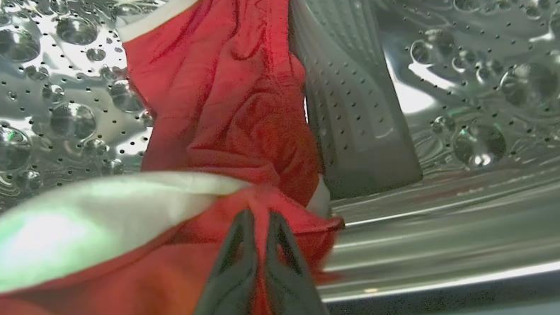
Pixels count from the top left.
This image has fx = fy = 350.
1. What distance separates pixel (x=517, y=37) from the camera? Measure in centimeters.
Approximately 22 centimeters
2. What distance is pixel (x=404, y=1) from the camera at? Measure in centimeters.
Approximately 26 centimeters
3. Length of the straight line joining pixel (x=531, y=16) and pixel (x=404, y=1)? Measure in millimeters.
Approximately 79 millimeters
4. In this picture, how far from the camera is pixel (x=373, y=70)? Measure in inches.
Approximately 9 inches
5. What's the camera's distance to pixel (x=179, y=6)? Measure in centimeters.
Approximately 25 centimeters
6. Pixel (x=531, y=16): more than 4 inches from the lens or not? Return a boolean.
True
